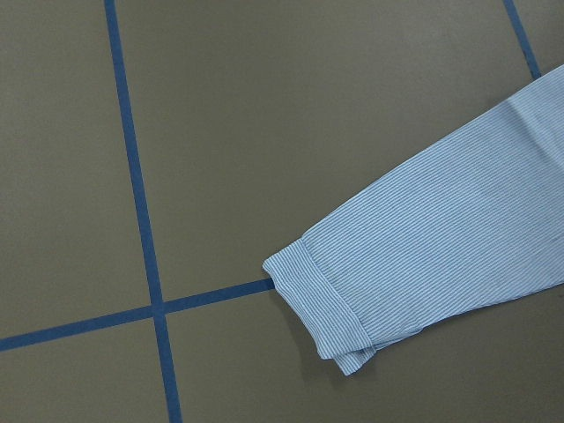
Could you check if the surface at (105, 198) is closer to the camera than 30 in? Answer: yes
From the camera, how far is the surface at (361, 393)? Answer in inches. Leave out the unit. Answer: 13
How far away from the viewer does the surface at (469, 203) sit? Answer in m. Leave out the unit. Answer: 0.37
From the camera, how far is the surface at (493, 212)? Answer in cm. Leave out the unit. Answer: 37
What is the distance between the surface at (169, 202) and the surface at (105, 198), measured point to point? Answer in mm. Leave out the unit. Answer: 57
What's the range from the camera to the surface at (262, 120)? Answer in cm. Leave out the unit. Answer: 38
